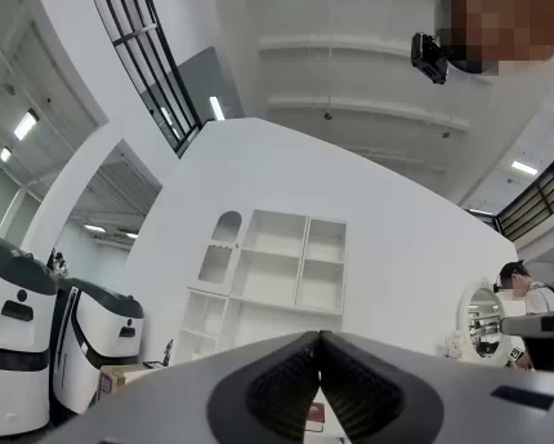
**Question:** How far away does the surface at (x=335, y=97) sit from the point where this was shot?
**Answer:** 4.579 meters

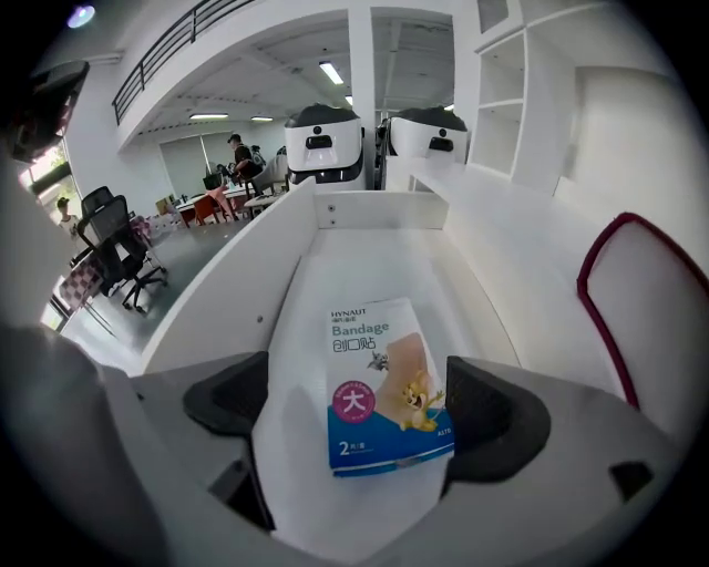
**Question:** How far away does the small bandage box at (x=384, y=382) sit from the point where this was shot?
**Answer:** 0.114 meters

